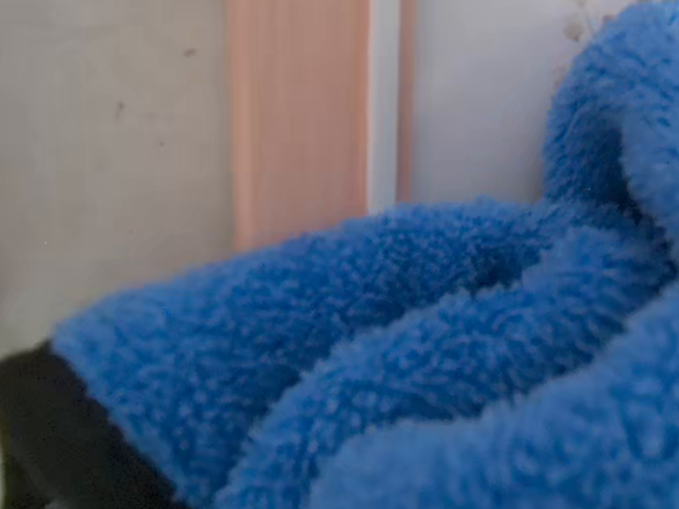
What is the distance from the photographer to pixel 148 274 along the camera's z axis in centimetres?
10.5

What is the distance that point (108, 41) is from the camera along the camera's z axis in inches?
3.81

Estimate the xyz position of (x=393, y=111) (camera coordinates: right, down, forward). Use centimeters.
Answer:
(0.9, -2.1, 9.7)

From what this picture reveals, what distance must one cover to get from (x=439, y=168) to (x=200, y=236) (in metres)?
0.039

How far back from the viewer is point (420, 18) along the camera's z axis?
0.096m

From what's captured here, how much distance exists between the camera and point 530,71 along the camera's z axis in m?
0.100

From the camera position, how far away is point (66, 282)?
0.104 meters

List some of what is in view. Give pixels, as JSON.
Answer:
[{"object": "cloth", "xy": [519, 463]}]

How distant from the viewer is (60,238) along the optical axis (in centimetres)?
10.2

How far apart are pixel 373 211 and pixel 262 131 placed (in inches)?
0.78

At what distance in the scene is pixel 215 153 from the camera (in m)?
0.101

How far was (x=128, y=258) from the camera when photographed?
0.104 meters

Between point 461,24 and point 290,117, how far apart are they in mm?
31

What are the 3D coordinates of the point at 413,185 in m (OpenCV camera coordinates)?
(0.013, -0.011, 0.102)
